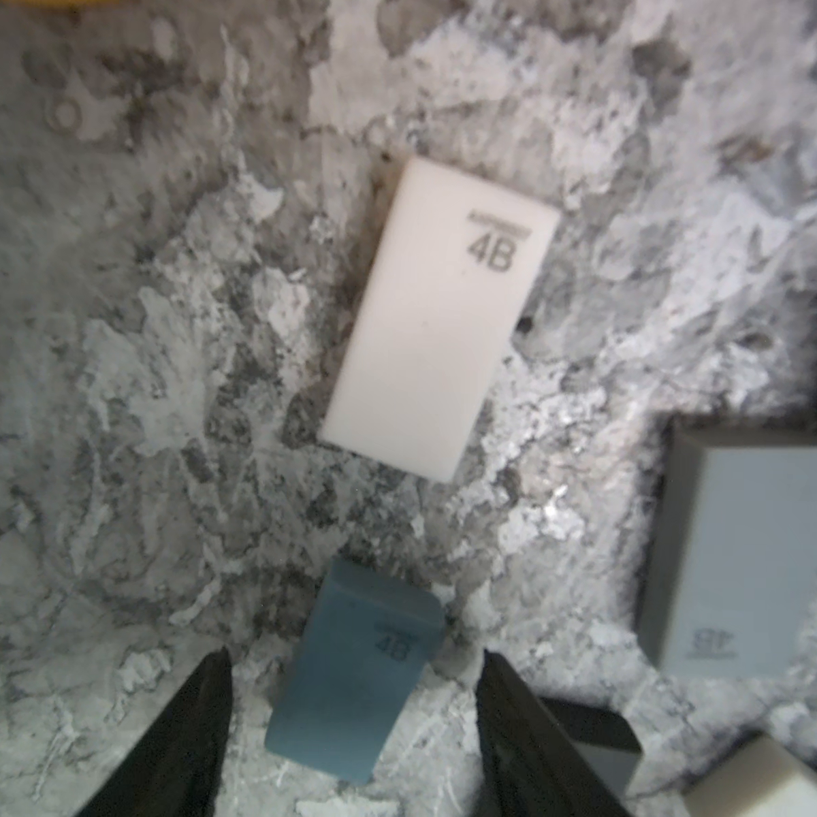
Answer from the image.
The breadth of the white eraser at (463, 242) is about 2.4 cm.
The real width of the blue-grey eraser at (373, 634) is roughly 2.4 cm.
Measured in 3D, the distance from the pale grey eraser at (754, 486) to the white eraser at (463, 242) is 6.2 cm.
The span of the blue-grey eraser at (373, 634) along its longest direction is 4.4 cm.
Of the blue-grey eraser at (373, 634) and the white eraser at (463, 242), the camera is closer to the white eraser.
